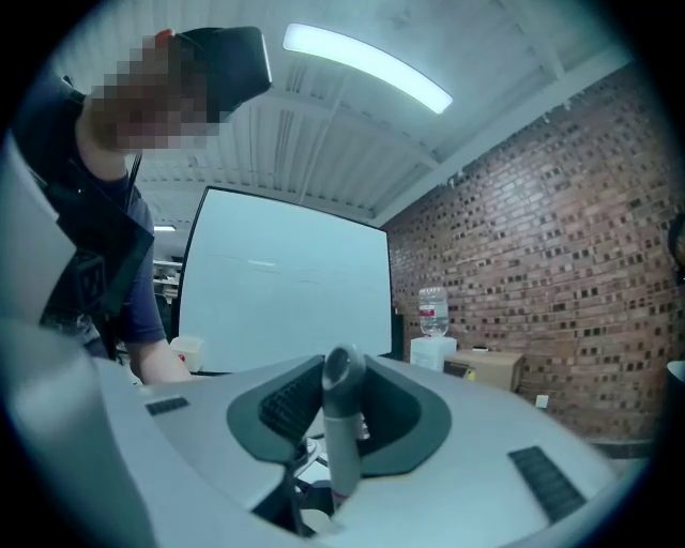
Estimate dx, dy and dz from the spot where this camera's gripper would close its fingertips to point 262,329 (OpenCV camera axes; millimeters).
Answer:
(-348, 211, 565)

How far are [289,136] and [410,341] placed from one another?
277.8cm

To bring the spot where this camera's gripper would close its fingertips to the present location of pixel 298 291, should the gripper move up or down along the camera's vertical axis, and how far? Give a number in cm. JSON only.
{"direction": "down", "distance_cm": 4.9}

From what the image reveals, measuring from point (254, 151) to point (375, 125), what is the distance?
145.4cm

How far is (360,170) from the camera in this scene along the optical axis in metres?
1.984

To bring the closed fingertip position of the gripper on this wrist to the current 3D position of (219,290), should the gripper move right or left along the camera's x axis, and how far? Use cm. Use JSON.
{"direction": "left", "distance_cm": 52.7}

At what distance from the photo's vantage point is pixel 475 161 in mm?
1102

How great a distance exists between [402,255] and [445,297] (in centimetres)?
93.1

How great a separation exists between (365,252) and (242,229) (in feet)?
2.412

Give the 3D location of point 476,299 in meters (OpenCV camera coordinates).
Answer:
(1.163, 0.238, 1.128)

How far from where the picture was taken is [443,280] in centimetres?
147.1

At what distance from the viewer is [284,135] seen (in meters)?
1.426

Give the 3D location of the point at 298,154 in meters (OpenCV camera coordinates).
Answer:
(-0.530, -1.456, 1.719)

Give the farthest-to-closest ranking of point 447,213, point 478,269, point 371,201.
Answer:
point 371,201 → point 447,213 → point 478,269

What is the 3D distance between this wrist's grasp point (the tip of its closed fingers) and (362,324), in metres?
0.876

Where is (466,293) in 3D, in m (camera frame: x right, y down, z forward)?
(1.127, 0.202, 1.230)

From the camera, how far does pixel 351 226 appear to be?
1.040m

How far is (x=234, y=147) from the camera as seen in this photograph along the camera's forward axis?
4.816 ft

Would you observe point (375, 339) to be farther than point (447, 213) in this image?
No

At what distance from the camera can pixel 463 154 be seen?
3.970ft

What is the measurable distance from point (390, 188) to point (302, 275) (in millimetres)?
2208

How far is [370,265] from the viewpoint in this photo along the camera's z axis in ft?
3.443

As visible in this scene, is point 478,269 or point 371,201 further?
point 371,201

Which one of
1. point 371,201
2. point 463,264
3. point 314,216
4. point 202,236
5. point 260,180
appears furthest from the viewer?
point 371,201

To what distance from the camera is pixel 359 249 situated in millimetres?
1029

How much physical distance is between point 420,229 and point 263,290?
1823 mm

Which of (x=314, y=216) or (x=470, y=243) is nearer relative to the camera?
(x=314, y=216)
